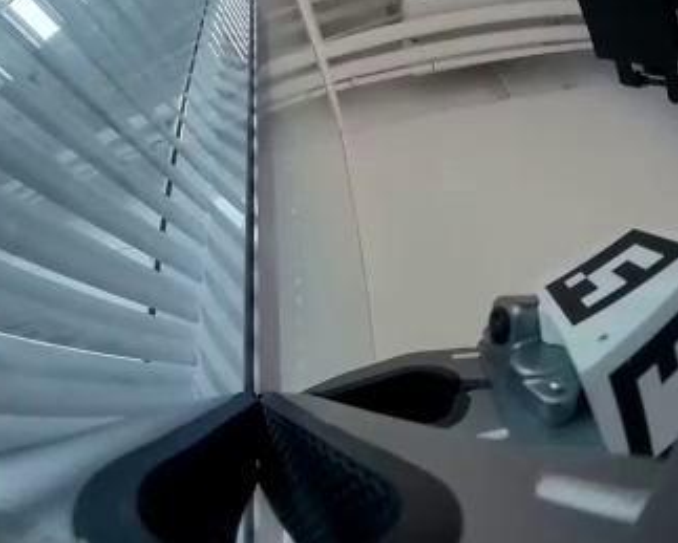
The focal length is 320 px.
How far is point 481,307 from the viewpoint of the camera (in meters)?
1.71

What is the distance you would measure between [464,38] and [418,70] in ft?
1.15

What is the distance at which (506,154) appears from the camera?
1907mm

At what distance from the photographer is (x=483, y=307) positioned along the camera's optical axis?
1.71 metres

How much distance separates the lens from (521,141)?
6.285 feet

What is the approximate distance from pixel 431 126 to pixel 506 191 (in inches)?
25.52

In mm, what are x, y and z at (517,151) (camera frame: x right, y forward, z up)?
(1164, 1901, 711)

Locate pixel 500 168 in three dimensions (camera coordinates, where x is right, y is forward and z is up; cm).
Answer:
(102.0, 188.9, 59.7)

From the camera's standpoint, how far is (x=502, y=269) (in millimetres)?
1739

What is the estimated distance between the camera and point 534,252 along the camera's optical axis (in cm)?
173.5

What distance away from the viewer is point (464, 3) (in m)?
1.51

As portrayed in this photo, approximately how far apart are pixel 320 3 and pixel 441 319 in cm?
218.0

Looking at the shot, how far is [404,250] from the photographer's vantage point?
6.011ft

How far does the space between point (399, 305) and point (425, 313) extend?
0.14 metres
